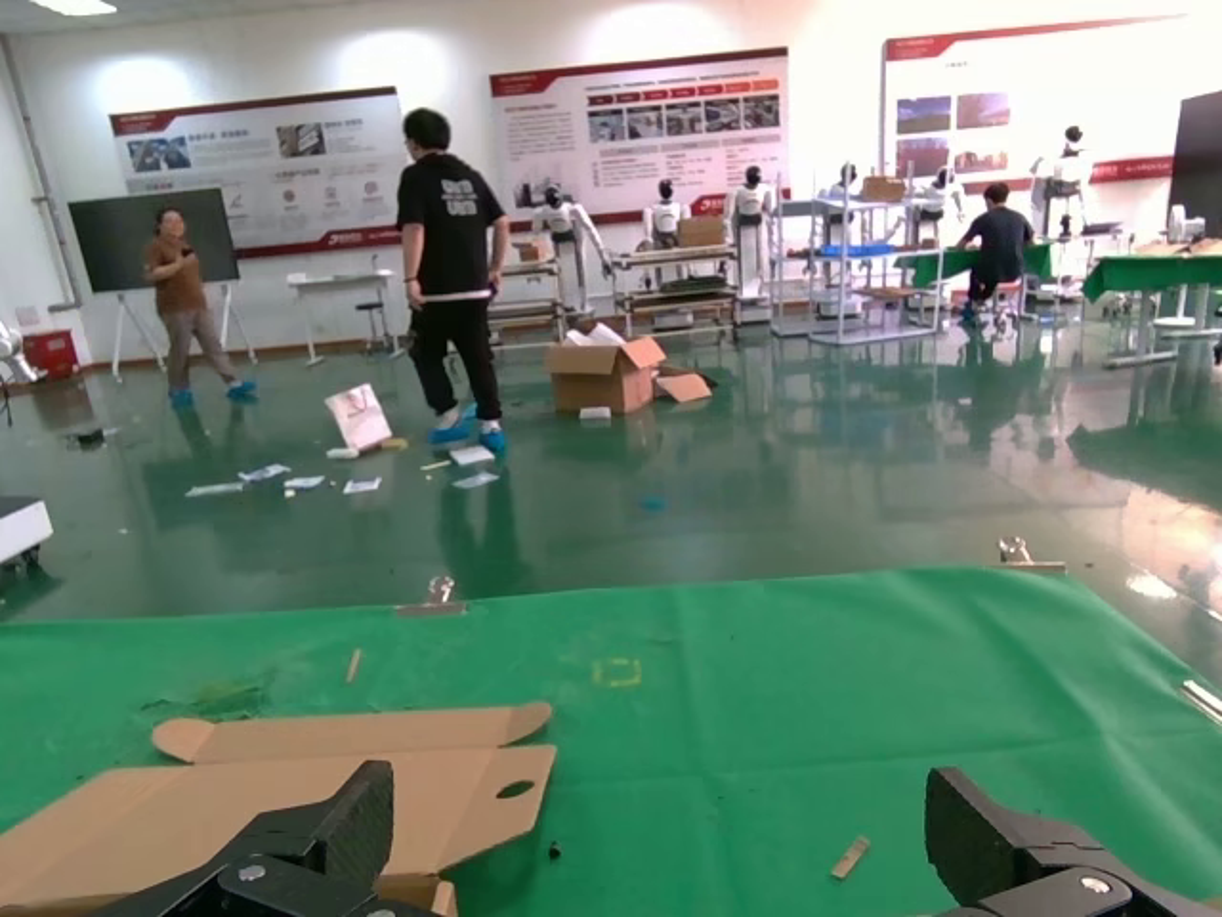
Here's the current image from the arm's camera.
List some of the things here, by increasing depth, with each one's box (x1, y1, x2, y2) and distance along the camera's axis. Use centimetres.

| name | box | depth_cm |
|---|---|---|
| open cardboard box | [0, 703, 556, 917] | 46.9 |
| white paper bag | [325, 384, 393, 451] | 397.5 |
| open cardboard box | [544, 338, 666, 415] | 429.7 |
| white humanoid robot | [1031, 126, 1092, 237] | 638.1 |
| wall poster board | [880, 15, 1218, 189] | 659.3 |
| white humanoid robot | [819, 162, 861, 246] | 666.2 |
| red box | [25, 331, 80, 380] | 666.4 |
| wall poster board | [111, 88, 407, 258] | 673.7 |
| white humanoid robot | [913, 166, 964, 246] | 677.5 |
| wall poster board | [491, 48, 789, 222] | 689.5 |
| white folding table | [286, 269, 395, 367] | 701.1 |
| white humanoid robot | [724, 166, 775, 300] | 704.9 |
| white humanoid robot | [643, 180, 691, 288] | 707.0 |
| white humanoid robot | [533, 185, 613, 313] | 707.1 |

